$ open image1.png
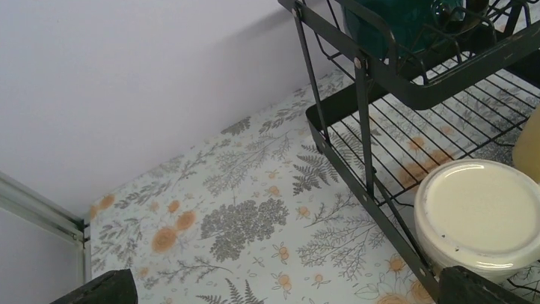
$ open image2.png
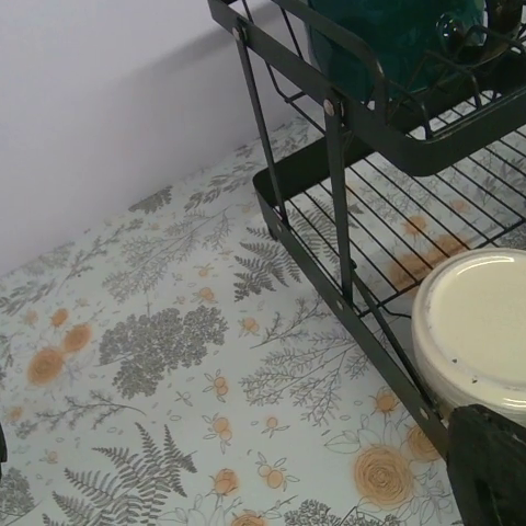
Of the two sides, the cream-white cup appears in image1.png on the right.
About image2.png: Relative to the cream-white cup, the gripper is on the left.
